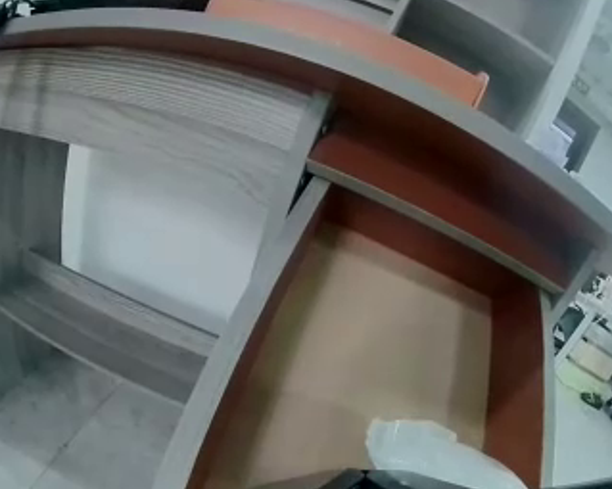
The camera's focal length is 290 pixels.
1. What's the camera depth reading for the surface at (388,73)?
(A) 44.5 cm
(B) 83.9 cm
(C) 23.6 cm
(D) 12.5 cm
D
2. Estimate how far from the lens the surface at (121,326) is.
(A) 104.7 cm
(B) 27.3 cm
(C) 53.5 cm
C
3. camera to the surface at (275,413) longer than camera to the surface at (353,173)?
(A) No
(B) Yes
A
